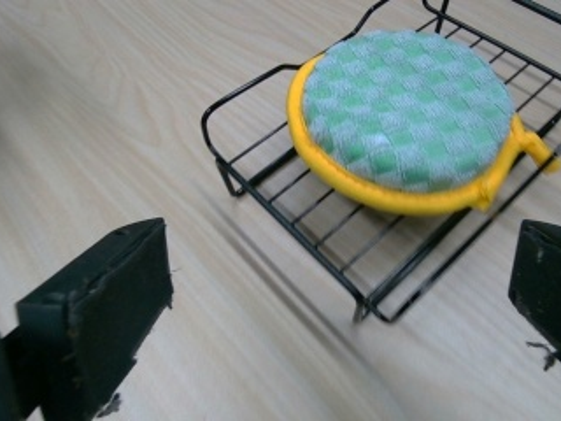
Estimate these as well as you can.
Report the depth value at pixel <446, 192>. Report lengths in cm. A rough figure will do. 18 centimeters
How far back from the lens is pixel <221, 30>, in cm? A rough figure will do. 33 centimeters
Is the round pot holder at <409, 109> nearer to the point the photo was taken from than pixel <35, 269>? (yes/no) Yes
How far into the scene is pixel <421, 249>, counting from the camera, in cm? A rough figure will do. 21 centimeters
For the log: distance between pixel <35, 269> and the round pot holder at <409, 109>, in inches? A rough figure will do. 9 inches
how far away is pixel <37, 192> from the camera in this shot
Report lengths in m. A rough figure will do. 0.27 meters
